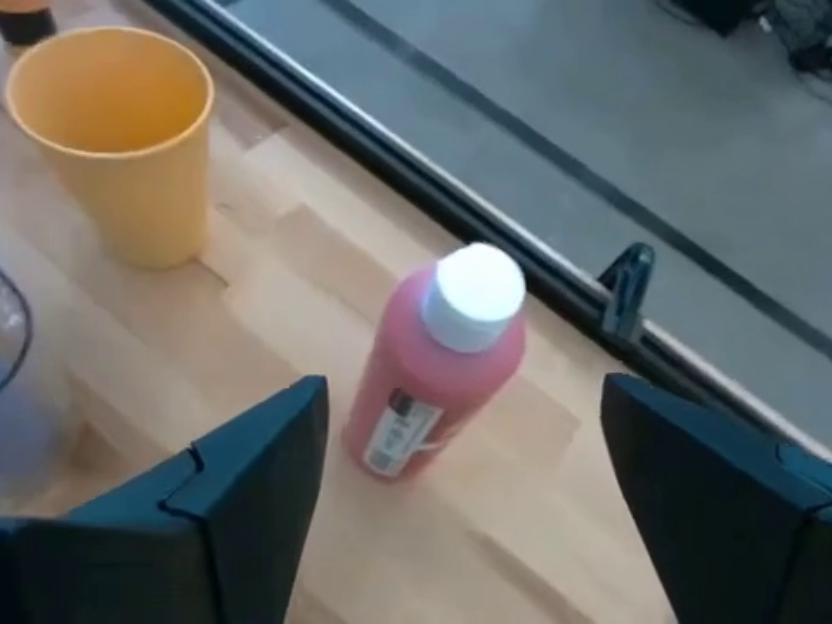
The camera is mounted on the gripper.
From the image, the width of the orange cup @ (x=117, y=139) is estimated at 0.081m.
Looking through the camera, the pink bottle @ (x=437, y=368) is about 0.177m away.
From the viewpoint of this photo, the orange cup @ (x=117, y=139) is 0.292m away.
